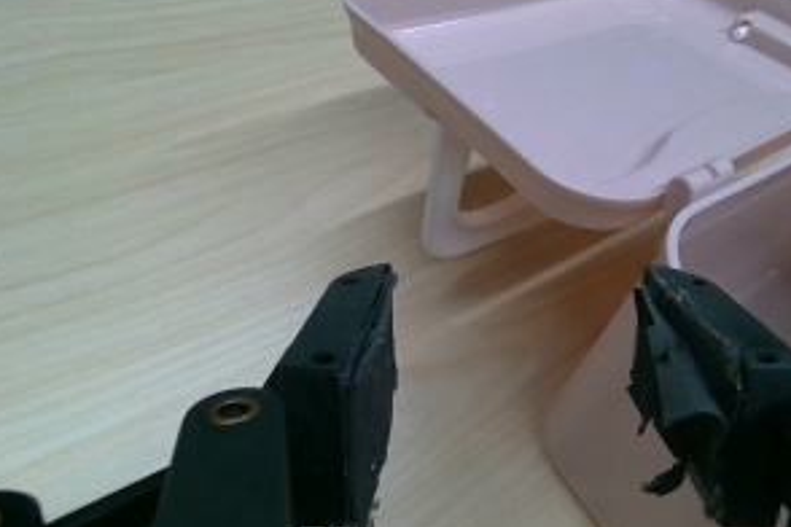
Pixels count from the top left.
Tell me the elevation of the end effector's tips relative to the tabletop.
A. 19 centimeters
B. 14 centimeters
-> B
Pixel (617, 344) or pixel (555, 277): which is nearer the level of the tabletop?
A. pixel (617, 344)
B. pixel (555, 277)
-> B
